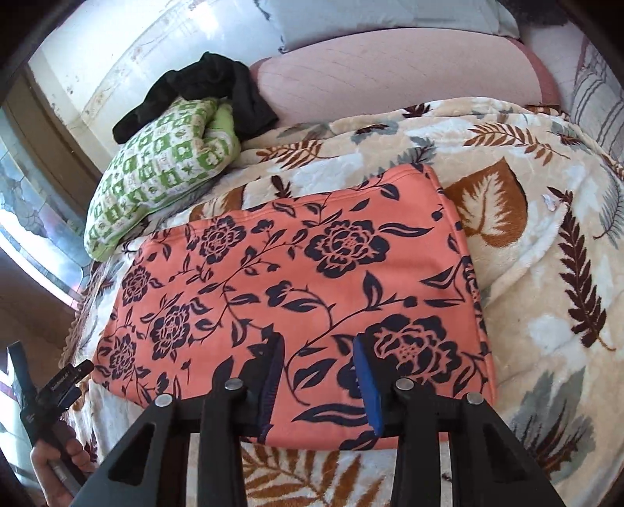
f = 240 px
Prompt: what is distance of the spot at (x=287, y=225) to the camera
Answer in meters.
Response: 0.272 m

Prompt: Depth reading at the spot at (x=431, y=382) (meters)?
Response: 0.118 m

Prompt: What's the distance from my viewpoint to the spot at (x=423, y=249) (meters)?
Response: 0.185 m

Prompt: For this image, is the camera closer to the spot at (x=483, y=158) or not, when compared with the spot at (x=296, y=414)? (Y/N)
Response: N

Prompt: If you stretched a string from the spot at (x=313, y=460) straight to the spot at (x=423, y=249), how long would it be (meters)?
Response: 0.191 m

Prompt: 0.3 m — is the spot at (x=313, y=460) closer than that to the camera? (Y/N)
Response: Y

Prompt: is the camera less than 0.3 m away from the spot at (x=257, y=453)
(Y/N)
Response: Y

